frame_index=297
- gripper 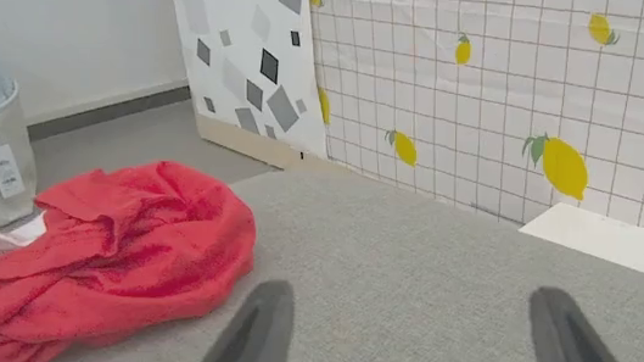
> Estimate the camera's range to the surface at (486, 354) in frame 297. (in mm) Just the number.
304
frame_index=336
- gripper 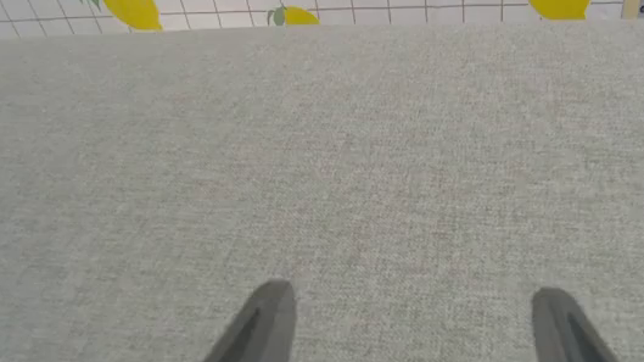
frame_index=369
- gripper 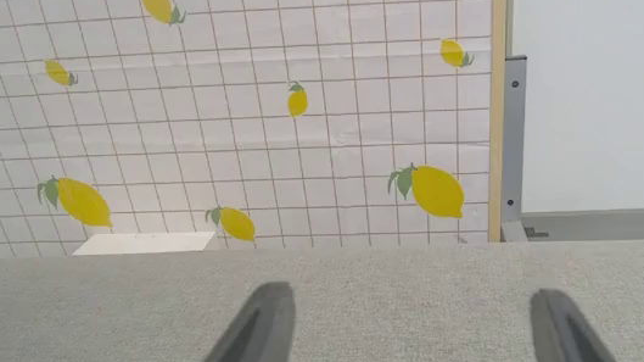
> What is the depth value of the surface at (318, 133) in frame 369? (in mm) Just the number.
937
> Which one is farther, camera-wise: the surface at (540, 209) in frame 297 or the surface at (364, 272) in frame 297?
surface at (540, 209) in frame 297
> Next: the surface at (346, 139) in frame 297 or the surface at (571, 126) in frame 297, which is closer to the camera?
surface at (571, 126) in frame 297
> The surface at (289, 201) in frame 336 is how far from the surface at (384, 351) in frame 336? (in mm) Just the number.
64
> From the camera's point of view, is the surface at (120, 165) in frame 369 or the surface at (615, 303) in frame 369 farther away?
surface at (120, 165) in frame 369
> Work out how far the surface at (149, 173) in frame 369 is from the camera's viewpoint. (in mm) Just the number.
1017
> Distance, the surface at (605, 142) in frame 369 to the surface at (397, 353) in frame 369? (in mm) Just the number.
858
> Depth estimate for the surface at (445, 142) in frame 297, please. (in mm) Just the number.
1105
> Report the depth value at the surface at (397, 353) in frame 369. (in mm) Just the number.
312
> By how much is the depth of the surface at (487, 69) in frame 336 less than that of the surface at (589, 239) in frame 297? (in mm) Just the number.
602
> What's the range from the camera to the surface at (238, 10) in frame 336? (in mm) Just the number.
881
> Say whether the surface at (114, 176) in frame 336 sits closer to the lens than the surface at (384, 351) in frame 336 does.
Nope
